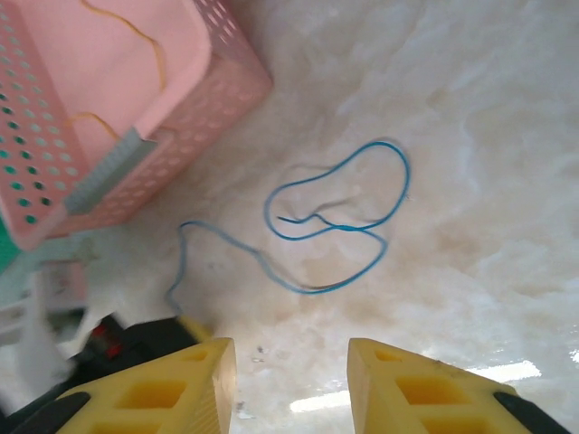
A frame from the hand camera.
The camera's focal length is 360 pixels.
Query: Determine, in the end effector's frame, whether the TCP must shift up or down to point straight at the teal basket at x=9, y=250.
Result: Down
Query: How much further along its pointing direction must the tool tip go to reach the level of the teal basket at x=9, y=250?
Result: Approx. 25.1cm
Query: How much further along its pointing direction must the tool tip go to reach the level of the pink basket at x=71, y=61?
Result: Approx. 29.7cm
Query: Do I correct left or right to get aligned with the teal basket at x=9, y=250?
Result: Left
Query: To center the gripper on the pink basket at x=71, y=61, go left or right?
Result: Left
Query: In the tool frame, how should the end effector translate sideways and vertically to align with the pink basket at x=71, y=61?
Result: Left 20.6cm, up 6.4cm
